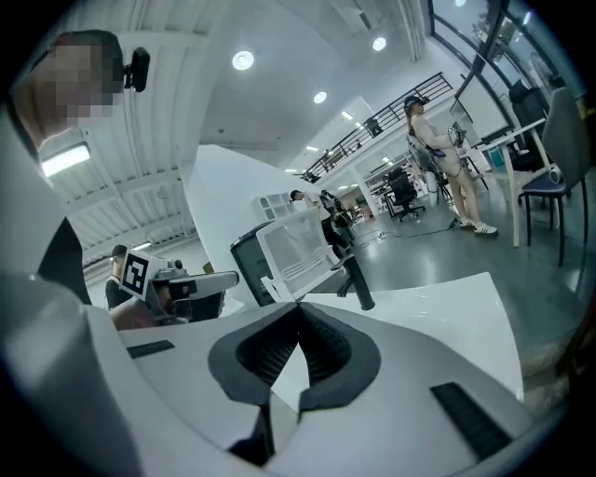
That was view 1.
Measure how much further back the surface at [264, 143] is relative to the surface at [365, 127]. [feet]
About 4.2 feet.
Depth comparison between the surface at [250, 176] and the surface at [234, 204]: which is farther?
The surface at [250, 176].
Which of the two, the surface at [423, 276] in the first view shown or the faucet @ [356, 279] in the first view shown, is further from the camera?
The surface at [423, 276] in the first view shown.
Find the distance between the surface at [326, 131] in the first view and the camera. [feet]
About 19.1 feet.
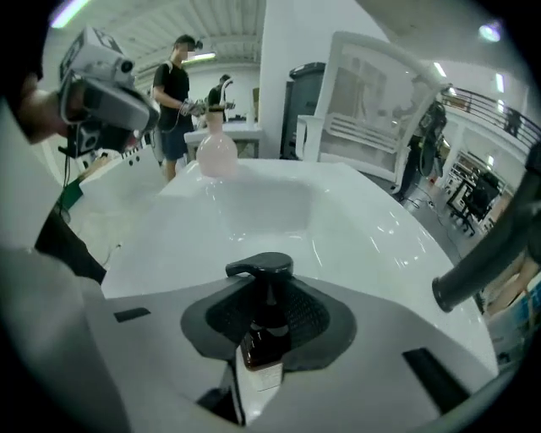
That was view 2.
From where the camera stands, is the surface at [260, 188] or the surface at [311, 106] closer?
The surface at [260, 188].
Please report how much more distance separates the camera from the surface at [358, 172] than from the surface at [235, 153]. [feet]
About 0.2 feet.
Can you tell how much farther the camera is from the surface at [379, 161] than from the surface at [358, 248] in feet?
About 0.9 feet.
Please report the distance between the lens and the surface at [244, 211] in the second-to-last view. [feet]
About 9.1 feet.
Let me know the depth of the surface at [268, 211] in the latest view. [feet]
About 0.9 feet.
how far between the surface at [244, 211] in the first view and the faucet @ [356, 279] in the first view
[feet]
About 9.1 feet.
